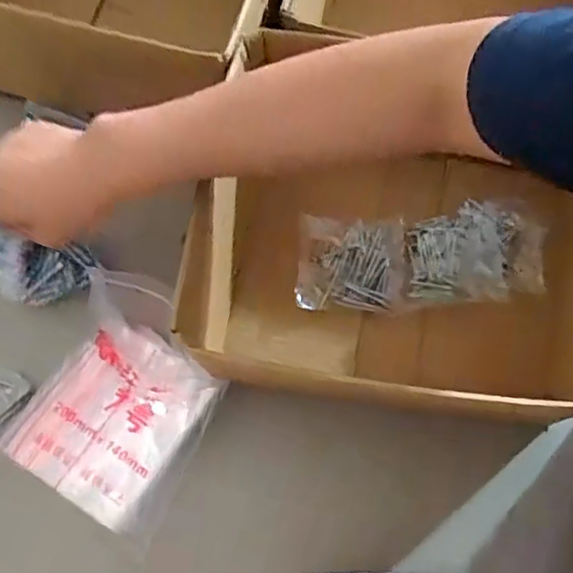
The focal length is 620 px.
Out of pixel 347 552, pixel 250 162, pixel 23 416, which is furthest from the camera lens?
pixel 23 416

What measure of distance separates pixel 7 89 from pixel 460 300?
456 mm

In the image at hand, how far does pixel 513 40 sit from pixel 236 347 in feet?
1.03

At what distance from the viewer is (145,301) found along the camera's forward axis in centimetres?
52.3

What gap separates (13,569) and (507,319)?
1.463 feet

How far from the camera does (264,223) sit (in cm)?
54.9

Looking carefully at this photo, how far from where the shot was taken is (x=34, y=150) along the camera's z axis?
0.45 m

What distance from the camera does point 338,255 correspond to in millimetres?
548

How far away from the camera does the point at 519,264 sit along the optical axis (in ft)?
1.72

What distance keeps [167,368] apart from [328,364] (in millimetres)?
132

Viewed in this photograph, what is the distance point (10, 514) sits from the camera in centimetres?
50.8

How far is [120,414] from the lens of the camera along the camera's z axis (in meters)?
0.52

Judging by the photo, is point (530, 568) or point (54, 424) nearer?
point (530, 568)

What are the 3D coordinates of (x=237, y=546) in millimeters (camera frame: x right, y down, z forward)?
(-38, 211, 483)

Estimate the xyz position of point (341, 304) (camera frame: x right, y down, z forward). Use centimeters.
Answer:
(5.1, 1.8, 53.8)

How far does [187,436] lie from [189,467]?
0.081ft

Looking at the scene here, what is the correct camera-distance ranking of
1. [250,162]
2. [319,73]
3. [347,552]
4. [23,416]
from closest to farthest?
[319,73] → [250,162] → [347,552] → [23,416]

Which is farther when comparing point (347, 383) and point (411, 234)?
point (411, 234)

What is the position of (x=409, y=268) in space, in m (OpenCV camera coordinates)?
(0.112, -0.013, 0.542)

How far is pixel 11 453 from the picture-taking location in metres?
0.52

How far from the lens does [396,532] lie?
48.2 centimetres

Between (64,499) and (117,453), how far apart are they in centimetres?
5.4
